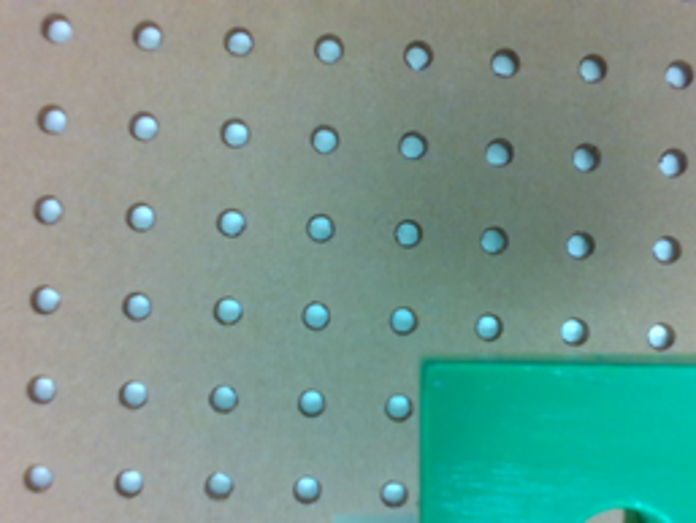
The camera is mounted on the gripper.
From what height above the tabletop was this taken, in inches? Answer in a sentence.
The camera is at 9.4 inches.

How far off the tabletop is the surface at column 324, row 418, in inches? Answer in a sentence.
It's 0.0 inches up.

